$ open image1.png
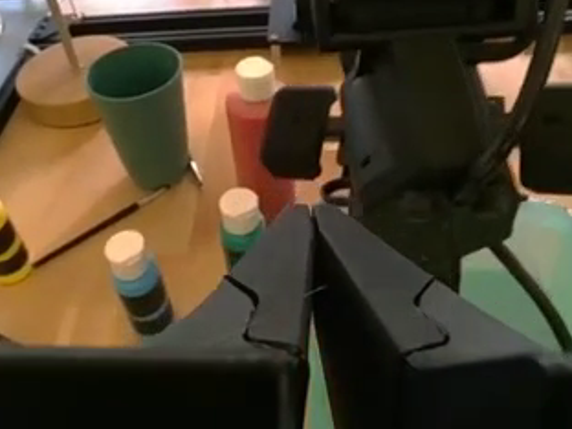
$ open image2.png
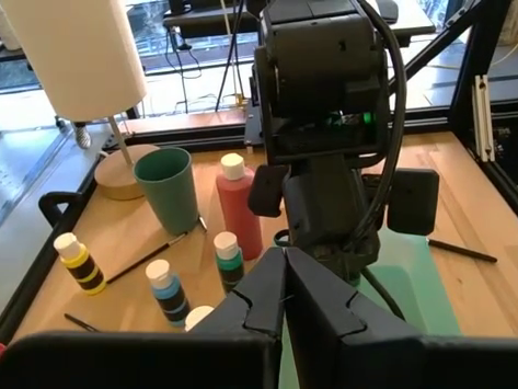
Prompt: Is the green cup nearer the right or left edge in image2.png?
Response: left

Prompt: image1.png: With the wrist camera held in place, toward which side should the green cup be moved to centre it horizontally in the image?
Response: right

